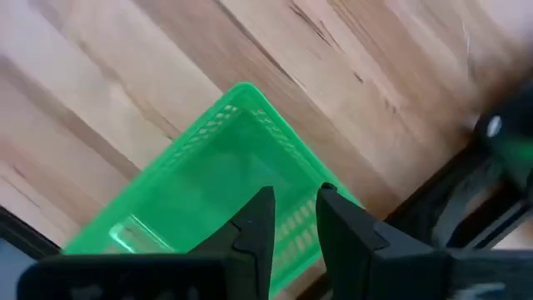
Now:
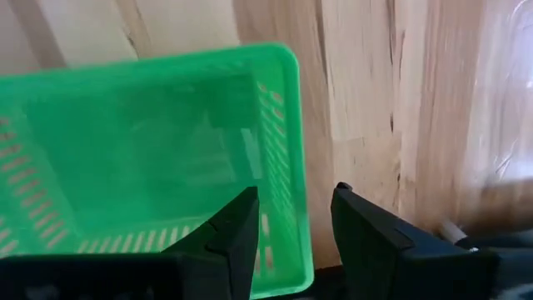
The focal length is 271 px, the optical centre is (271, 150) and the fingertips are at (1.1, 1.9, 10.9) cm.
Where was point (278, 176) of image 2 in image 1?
[300, 160]
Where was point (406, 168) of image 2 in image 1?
[394, 99]
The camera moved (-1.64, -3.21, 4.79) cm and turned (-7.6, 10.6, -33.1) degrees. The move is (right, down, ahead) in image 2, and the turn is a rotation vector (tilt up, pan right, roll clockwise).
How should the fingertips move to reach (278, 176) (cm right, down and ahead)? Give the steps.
Match in image 1: (300, 160)
Lens distortion: small
Corrected for the turn = (300, 160) rotated by (7.6, -10.6, 33.1) degrees = (252, 126)
Parallax in y = 126 - 176 = -50 px
Pixels from centre = 126 - 150 = -24 px
Depth = (focal length * move down - pixels from centre * move ahead) / parallax = (271 * (-3.21) - (-24) * 4.79) / (-50) = (-869.91 - (-114.96)) / (-50) = -754.95 / (-50) = 15.1 cm
Right of the camera = (x - centre x) * depth / focal length = (278 - 271) * 15.1 / 271 = 0.4 cm
Down from the camera = (y - centre y) * depth / focal length = (176 - 150) * 15.1 / 271 = 1.4 cm
From the fingertips = (right, down, depth) - fingertips = (0.4, 1.4, 15.1) - (1.1, 1.9, 10.9) = (-0.7, -0.5, 4.2) cm
Would the fingertips close on that exact spot? no
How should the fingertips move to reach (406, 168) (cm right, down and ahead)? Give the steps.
Match in image 1: (394, 99)
Lens distortion: small
Corrected for the turn = (394, 99) rotated by (7.6, -10.6, 33.1) degrees = (358, 126)
Parallax in x = 358 - 406 = -48 px
Pixels from centre = 358 - 271 = 87 px
Depth = (focal length * move right - pixels from centre * move ahead) / parallax = (271 * (-1.64) - 87 * 4.79) / (-48) = (-444.44 - 416.73) / (-48) = -861.17 / (-48) = 17.9 cm
Right of the camera = (x - centre x) * depth / focal length = (406 - 271) * 17.9 / 271 = 8.9 cm
Down from the camera = (y - centre y) * depth / focal length = (168 - 150) * 17.9 / 271 = 1.2 cm
From the fingertips = (right, down, depth) - fingertips = (8.9, 1.2, 17.9) - (1.1, 1.9, 10.9) = (7.8, -0.7, 7.0) cm
Would the fingertips close on that exact spot? no
